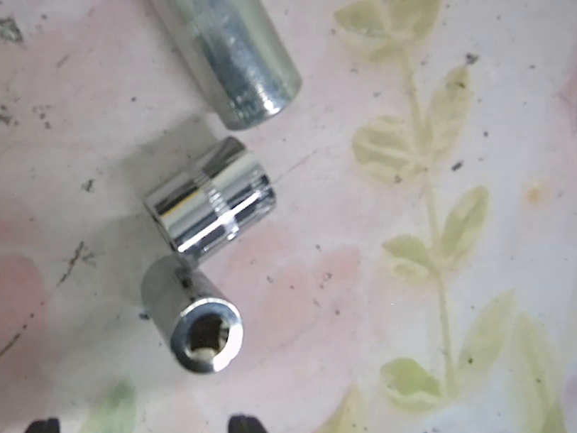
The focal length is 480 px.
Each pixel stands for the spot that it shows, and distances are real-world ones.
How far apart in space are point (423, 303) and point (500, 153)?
0.048m

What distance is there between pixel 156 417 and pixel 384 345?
7.3 centimetres

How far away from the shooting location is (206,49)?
9.8 cm

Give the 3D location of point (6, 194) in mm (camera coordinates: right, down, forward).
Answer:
(-64, -4, 96)

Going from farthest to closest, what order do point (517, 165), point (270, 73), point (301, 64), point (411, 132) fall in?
point (517, 165) > point (411, 132) > point (301, 64) > point (270, 73)

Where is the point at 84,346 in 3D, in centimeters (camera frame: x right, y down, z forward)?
(-5.1, 3.1, 11.5)

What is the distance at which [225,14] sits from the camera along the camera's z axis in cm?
9.6

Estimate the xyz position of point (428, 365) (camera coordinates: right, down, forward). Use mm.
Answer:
(40, 44, 176)

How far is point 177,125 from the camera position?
0.114m

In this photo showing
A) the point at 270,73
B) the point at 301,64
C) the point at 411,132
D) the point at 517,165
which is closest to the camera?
the point at 270,73

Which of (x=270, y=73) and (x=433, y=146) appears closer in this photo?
(x=270, y=73)

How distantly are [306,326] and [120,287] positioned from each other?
0.187ft

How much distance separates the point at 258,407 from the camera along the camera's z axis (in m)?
0.147

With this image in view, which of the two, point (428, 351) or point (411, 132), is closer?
point (411, 132)

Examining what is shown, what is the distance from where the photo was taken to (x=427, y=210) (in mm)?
160

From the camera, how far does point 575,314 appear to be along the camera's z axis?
204 mm

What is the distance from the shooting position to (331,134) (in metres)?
0.137

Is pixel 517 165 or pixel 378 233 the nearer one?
pixel 378 233

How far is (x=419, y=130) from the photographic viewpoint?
152 mm

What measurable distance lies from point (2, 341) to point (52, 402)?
21 millimetres

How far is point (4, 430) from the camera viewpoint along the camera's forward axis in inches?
4.28

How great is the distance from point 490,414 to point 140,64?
0.163 meters

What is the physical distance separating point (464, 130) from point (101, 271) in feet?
0.367
